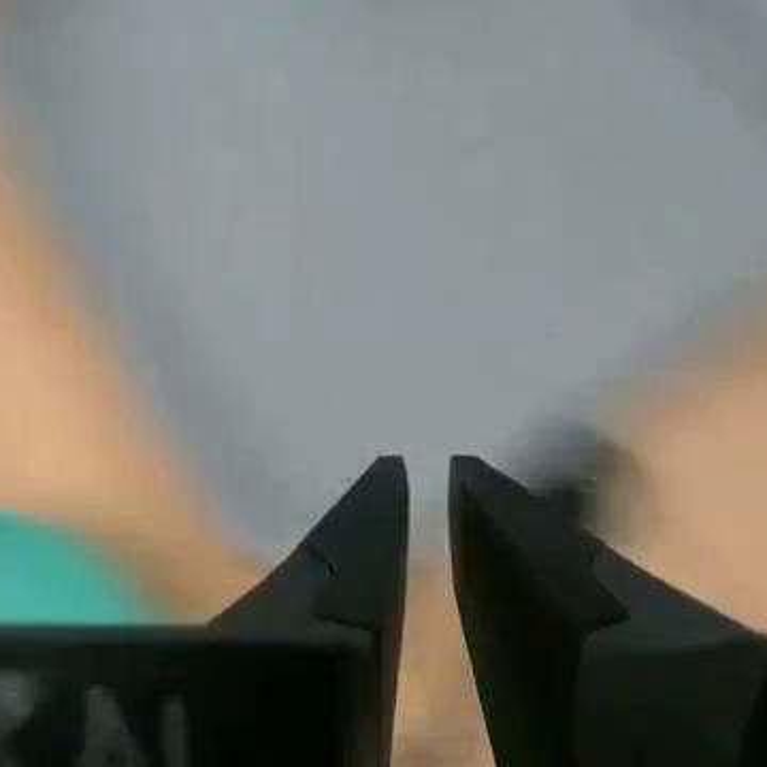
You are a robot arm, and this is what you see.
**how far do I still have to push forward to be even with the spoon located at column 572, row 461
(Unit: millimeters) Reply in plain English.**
Around 151 millimeters to go.

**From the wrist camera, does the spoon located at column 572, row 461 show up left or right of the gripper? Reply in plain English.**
Right, no doubt.

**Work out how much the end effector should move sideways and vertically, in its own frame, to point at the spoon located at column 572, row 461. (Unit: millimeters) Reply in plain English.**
Move 75 millimeters right and 71 millimeters down.

